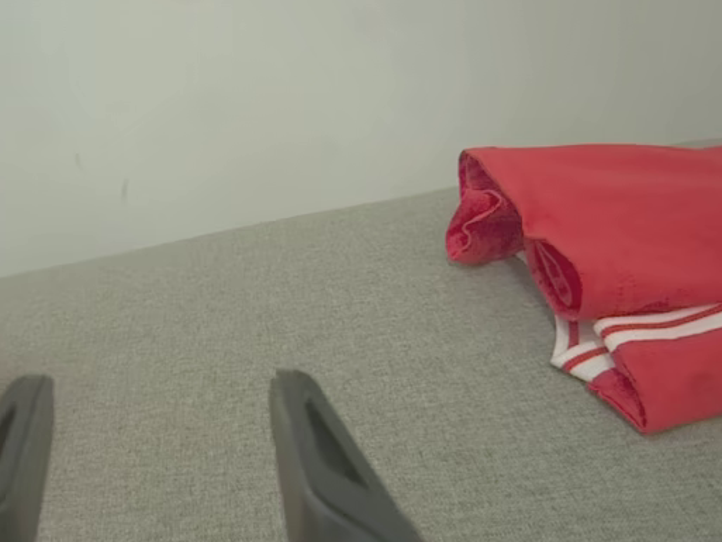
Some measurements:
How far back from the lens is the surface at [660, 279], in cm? 28.5 centimetres
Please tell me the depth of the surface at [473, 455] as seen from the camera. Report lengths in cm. 24.7 centimetres
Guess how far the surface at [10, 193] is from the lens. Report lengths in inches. 23.3 inches
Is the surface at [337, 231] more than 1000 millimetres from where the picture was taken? nope
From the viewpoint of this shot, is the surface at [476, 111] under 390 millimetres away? nope
